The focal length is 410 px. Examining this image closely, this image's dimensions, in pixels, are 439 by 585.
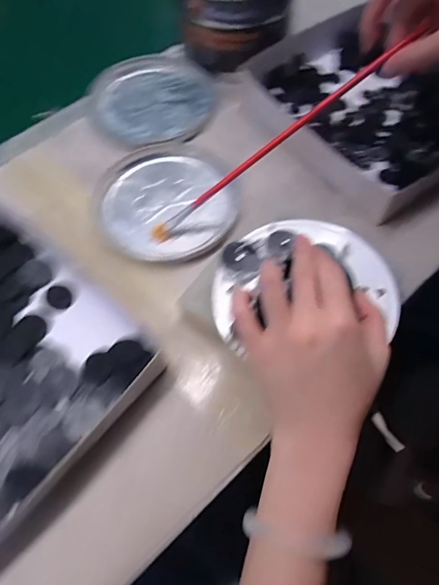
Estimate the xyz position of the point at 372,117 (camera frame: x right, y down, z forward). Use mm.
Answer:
(158, -180, 420)

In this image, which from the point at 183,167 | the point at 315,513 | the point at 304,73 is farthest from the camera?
the point at 304,73

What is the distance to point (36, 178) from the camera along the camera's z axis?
0.38 metres

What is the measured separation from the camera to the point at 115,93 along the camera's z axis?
1.439ft

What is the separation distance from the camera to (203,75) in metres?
0.45

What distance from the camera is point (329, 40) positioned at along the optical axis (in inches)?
17.70

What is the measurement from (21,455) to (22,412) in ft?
0.10

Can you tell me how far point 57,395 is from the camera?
0.29 meters

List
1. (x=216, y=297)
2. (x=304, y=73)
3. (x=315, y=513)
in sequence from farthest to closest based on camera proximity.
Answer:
(x=304, y=73) → (x=216, y=297) → (x=315, y=513)

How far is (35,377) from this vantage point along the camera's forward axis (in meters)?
0.30

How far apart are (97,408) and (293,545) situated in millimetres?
150

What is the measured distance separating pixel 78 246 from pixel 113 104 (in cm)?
18.0

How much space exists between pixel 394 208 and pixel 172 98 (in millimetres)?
259

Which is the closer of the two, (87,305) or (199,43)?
(87,305)

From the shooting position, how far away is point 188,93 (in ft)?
1.45

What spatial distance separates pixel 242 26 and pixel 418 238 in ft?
0.87

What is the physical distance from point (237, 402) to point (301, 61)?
37.2 centimetres

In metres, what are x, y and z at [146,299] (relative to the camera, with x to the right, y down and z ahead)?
(-0.058, 0.006, 0.323)

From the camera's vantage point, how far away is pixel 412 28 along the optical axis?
0.951ft

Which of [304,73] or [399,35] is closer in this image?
[399,35]

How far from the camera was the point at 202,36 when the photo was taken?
412mm

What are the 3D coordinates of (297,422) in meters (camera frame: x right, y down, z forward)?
(0.046, 0.076, 0.240)

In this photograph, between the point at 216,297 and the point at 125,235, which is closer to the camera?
the point at 216,297
